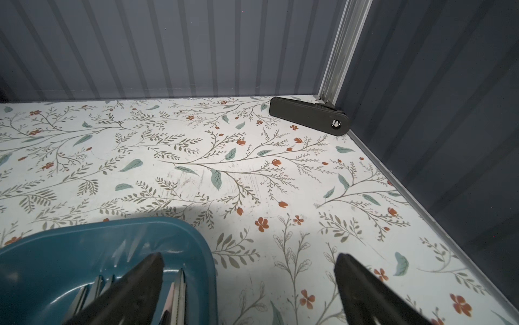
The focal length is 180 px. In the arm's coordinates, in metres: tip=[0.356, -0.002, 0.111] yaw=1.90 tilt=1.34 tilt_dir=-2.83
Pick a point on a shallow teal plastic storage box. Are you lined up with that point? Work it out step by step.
Shallow teal plastic storage box: pixel (55, 261)
Spot straight below the gripper: (245, 315)
Error right in the image ≈ -0.148 m
Error up in the image ≈ 0.019 m
Image right, in the arm's axes = (cos(yaw), sin(yaw)) = (cos(1.90), sin(1.90)) = (-0.323, 0.946)
Image up, in the arm's axes = (-sin(yaw), cos(yaw)) = (-0.946, -0.323)
Move = error right × image right + error up × image up = -0.148 × (-0.323, 0.946) + 0.019 × (-0.946, -0.323) = (0.030, -0.146) m
New position = tip + move = (0.356, -0.002) + (0.030, -0.146) = (0.386, -0.148) m
Length of the move = √(0.030² + (-0.146)²) = 0.149 m
Lined up (within 0.02 m)? 0.149 ≥ 0.02, so no
